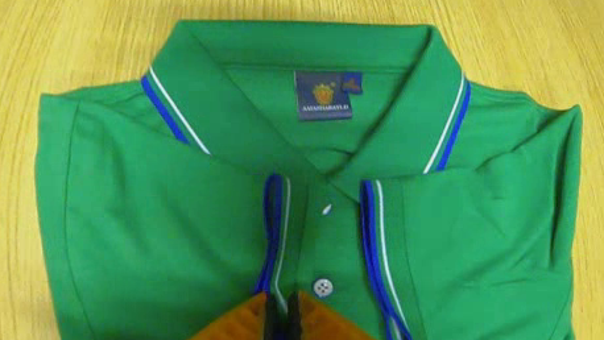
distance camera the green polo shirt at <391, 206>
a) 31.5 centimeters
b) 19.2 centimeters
b
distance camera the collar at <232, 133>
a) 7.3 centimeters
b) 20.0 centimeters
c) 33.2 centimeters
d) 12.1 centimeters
b
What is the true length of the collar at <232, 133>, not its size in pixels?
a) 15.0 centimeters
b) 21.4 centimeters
a
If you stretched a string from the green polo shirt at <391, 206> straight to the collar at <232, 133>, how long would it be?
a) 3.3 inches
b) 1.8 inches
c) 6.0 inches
a
